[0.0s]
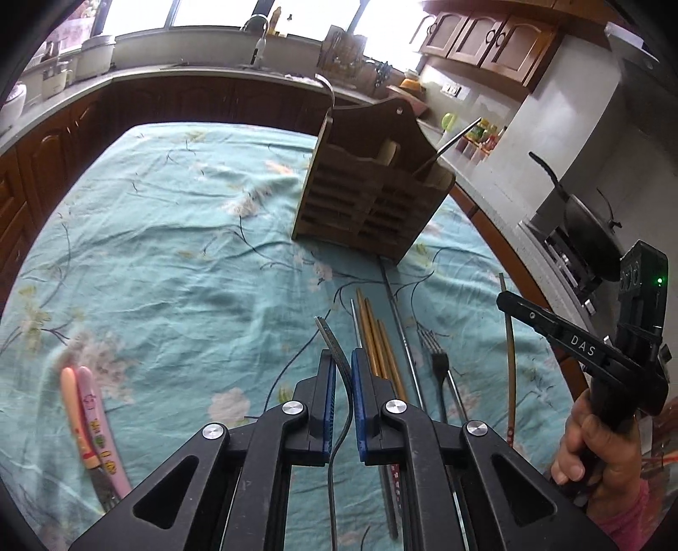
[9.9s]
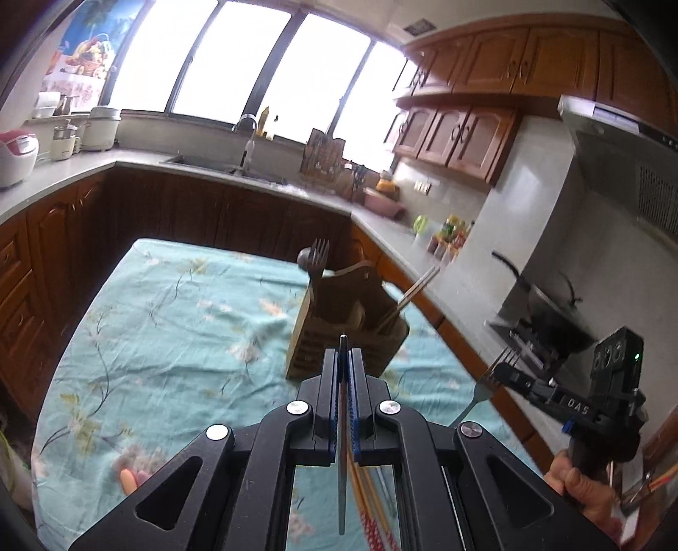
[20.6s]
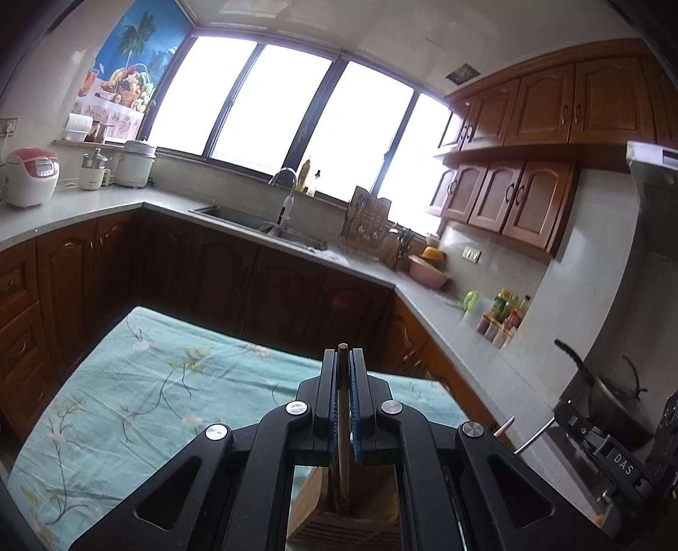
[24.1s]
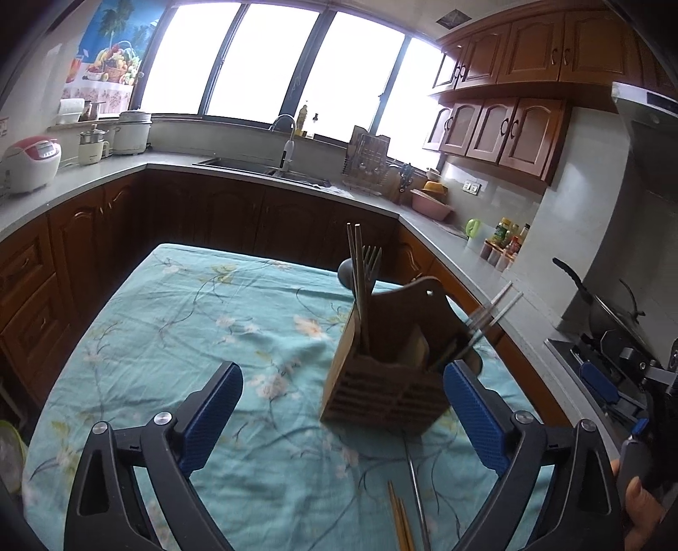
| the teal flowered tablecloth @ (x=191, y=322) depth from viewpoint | 36.3 cm. |
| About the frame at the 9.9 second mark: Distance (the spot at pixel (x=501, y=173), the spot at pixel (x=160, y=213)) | 181.6 cm. |
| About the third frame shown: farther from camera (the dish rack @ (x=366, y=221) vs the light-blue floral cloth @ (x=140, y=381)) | The dish rack. |
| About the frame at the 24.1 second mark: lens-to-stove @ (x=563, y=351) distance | 55.6 cm. |
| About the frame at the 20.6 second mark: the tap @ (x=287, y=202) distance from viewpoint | 161.4 cm. |
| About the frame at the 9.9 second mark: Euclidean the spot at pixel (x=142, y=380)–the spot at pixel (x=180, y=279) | 26.8 cm. |
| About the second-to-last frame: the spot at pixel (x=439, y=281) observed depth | 174.7 cm. |
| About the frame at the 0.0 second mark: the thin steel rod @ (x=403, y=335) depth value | 28.0 cm. |
